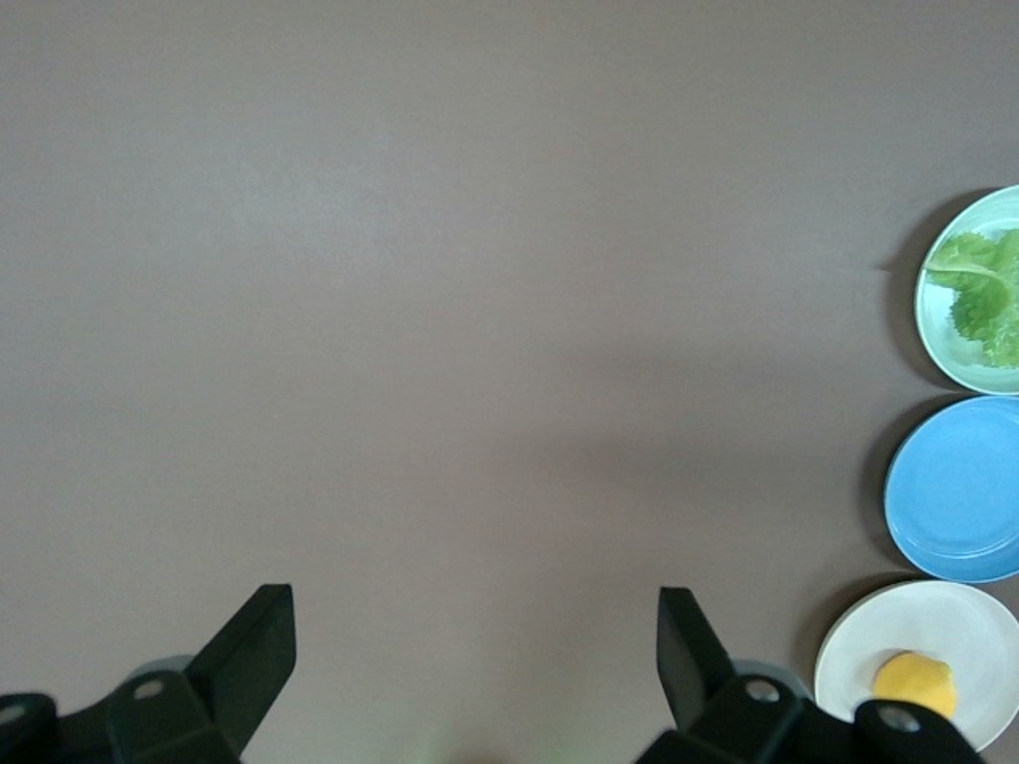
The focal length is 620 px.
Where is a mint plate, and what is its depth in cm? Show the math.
Position in the image: (937, 341)
Edge pixels: (966, 209), (966, 387)
Size in the image = 387 − 209 = 178 px
Physical size ≈ 17.0 cm
Depth = focal length × physical size ÷ size in the image = 620 × 17.0 ÷ 178 = 59.2 cm
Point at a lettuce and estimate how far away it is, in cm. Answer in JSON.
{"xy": [987, 295], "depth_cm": 58.5}
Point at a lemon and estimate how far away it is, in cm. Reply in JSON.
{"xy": [913, 682], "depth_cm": 64.8}
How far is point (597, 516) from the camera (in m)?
0.65
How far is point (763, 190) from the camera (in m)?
0.59
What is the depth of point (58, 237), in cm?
59.2
